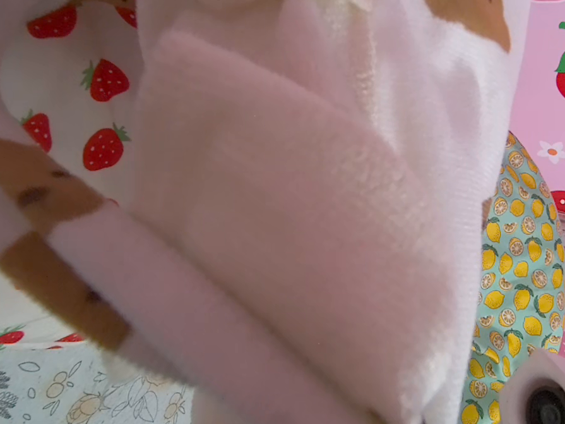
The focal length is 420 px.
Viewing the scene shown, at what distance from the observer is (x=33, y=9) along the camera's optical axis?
15.4 centimetres

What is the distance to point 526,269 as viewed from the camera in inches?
16.48

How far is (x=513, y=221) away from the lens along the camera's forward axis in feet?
1.334

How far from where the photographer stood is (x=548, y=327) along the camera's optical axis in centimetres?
44.4

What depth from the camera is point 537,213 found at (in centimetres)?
42.7

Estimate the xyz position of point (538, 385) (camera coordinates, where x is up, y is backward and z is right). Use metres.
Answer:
(-0.057, -0.138, 0.089)

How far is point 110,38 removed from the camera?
0.599 feet

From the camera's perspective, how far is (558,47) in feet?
1.783

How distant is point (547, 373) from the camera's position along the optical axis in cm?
13.5

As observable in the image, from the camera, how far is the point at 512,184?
1.351 ft
